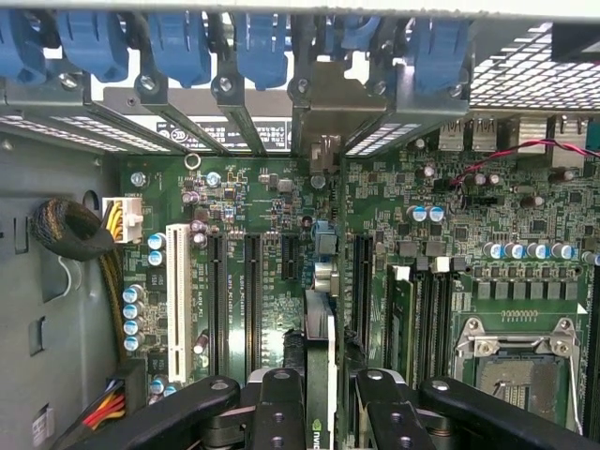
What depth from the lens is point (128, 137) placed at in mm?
150

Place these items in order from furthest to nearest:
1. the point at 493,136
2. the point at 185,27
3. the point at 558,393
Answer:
the point at 558,393
the point at 493,136
the point at 185,27

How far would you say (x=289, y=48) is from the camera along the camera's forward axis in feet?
0.303

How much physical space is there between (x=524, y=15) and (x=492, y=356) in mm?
208

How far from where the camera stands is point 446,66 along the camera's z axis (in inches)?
3.40

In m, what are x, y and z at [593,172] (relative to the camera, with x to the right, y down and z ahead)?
(0.171, -0.033, 0.212)

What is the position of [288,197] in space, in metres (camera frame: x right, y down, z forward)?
(-0.006, -0.018, 0.208)

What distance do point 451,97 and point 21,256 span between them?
0.160 m

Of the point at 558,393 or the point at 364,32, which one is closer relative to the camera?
the point at 364,32

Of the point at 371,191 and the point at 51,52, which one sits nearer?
the point at 51,52

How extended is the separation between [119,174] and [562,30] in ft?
0.659

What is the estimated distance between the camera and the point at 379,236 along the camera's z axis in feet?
0.691

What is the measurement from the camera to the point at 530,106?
0.168 metres

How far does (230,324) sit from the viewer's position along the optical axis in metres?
0.211

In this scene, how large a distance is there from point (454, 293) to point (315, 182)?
104 millimetres

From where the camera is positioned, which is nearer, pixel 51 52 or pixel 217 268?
pixel 51 52

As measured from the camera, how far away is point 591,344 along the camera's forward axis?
0.219m

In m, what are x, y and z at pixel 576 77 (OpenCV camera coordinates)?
(0.096, -0.053, 0.127)

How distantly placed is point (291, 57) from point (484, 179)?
14.8cm

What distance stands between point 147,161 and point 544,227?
0.753ft

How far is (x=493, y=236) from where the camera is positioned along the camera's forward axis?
21.2cm

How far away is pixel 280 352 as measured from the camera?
21.4 centimetres

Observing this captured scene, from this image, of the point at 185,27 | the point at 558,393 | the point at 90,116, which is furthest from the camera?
the point at 558,393
